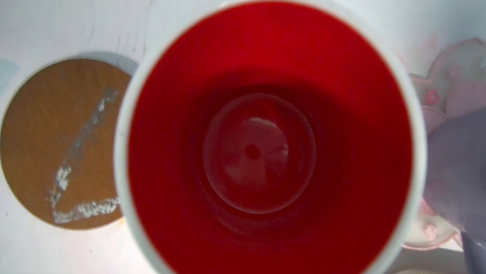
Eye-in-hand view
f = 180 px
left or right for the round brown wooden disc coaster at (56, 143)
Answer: left
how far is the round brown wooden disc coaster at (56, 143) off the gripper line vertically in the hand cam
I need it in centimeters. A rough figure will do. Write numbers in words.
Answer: three centimetres up
